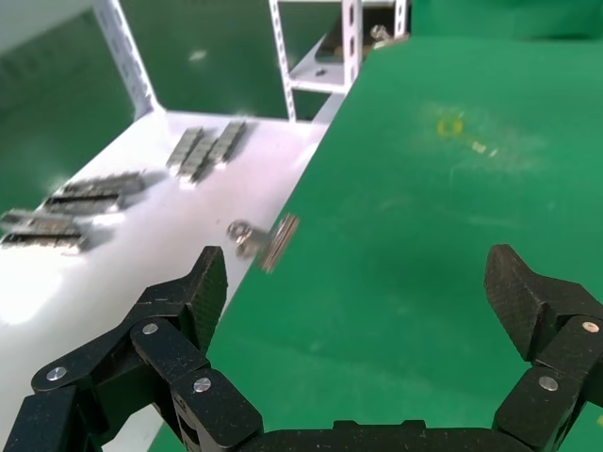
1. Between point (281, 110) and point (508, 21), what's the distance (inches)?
50.5 inches
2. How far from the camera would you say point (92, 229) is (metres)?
0.623 metres
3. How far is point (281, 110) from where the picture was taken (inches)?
87.1 inches
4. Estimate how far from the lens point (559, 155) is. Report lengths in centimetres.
45.6 centimetres
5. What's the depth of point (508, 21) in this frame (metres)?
1.137 metres
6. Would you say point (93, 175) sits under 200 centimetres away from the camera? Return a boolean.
True
